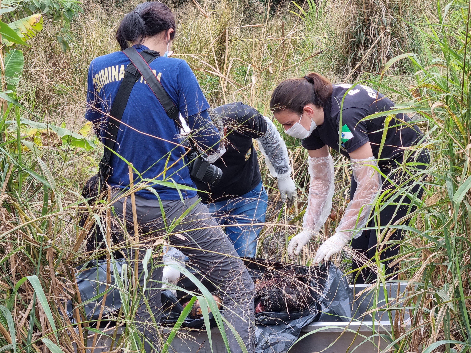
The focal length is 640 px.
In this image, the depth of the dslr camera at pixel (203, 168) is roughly 216.0 centimeters.
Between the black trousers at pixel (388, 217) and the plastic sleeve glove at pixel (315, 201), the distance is 33.6 centimeters.
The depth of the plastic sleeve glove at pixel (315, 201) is 267.3 centimeters.
